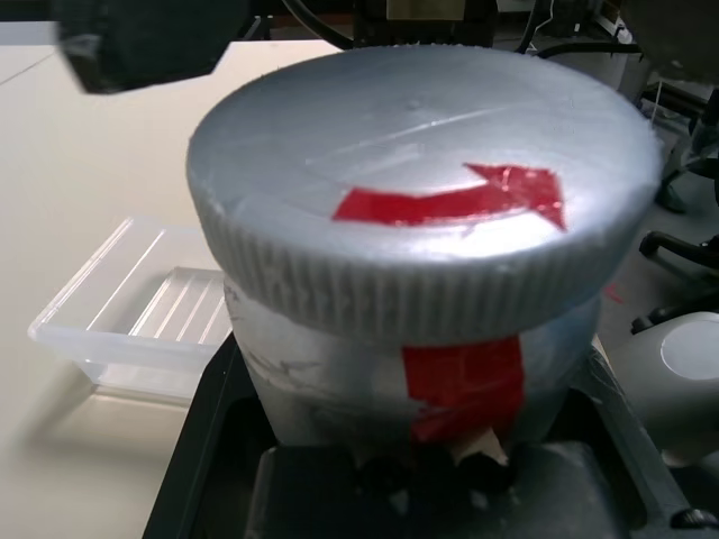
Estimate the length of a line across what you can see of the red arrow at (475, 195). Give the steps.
True span ≈ 2.6 cm
Opposite edges: (349, 193), (562, 198)
Apparent span = √((562 - 349)² + (198 - 193)²) = 213 px
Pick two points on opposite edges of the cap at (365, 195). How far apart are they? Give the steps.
True span ≈ 5.8 cm
Opposite edges: (192, 195), (652, 195)
Apparent span = 652 - 192 = 460 px
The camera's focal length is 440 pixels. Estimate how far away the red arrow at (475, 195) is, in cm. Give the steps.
Depth = focal length · true span / apparent span = 440 · 2.6 / 213 = 5.4 cm
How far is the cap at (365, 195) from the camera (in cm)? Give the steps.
Depth = focal length · true span / apparent span = 440 · 5.8 / 460 = 5.5 cm
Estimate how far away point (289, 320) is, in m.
0.060
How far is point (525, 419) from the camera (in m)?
0.070
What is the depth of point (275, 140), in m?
0.063
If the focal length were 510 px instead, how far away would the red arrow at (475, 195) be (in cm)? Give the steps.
Depth = focal length · true span / apparent span = 510 · 2.6 / 213 = 6.2 cm
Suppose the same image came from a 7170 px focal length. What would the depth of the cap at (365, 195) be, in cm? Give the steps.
Depth = focal length · true span / apparent span = 7170 · 5.8 / 460 = 90.4 cm
